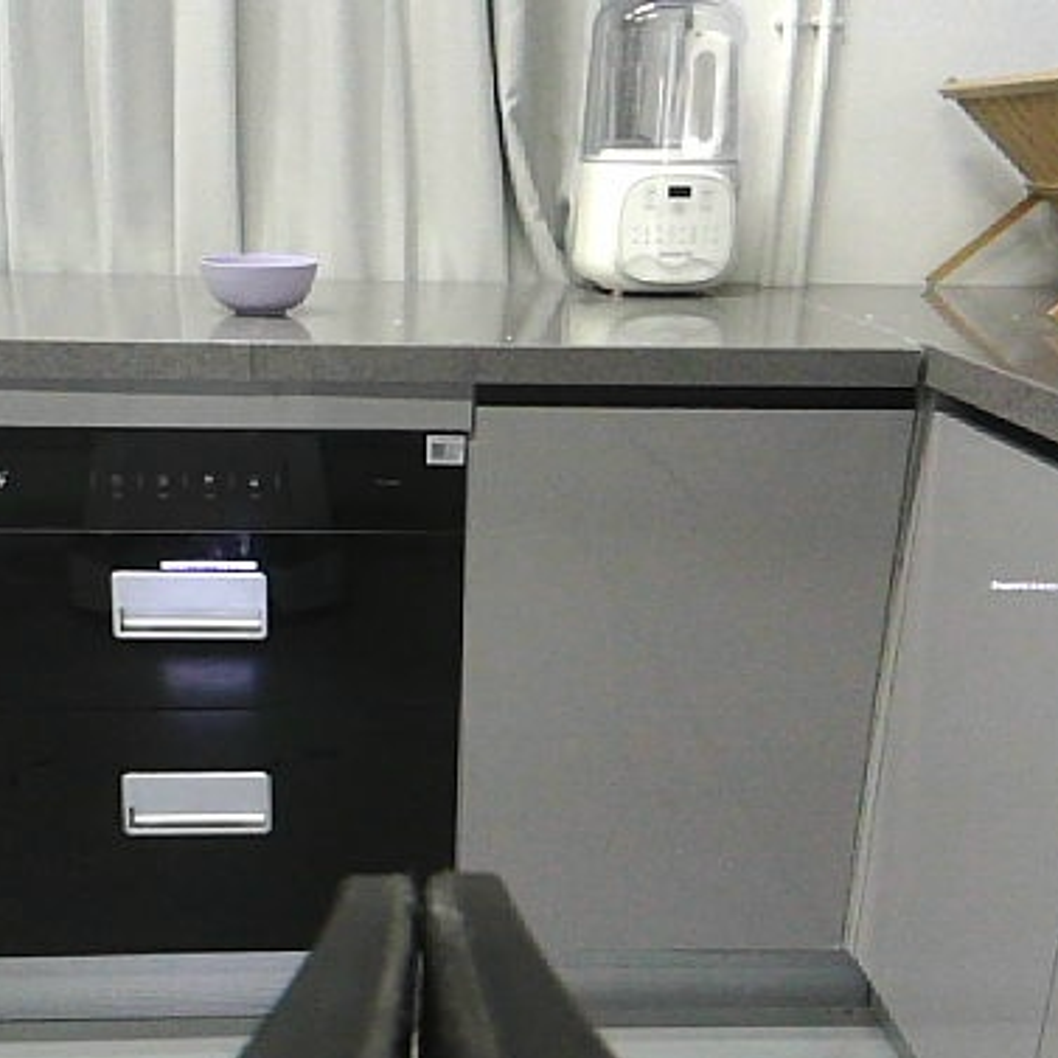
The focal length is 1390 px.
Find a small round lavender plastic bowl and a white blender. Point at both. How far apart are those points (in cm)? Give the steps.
Small round lavender plastic bowl: at (253, 282), depth: about 151.6 cm
White blender: at (655, 203), depth: about 175.3 cm
Gap across the image: about 50.0 cm
Depth gap = 175.3 - 151.6 = 23.7 cm
Straight-line distance = sqrt(gap across the image^2 + depth gap^2) = sqrt(50.0^2 + 23.7^2) = 55.3 cm
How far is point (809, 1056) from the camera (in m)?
1.637
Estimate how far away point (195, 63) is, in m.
1.853
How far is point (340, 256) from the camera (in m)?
1.957
